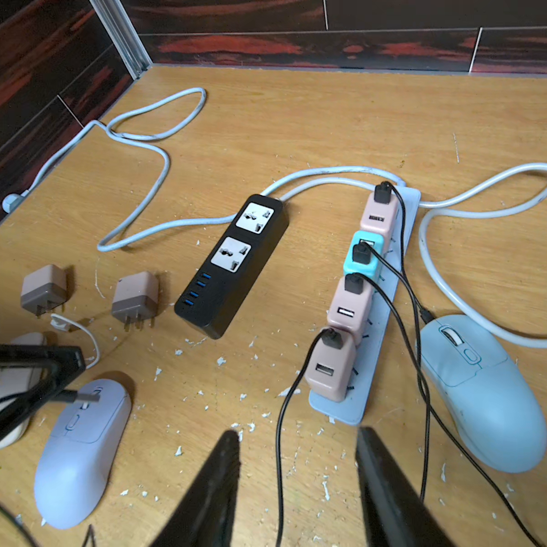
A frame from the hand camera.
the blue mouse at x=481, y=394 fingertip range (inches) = 7.1
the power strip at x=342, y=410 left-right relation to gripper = right
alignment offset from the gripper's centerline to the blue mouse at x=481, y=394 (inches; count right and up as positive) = 5.1, -3.2
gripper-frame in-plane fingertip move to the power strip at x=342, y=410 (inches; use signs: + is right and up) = 1.4, -4.2
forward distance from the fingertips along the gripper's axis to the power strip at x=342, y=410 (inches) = 4.1
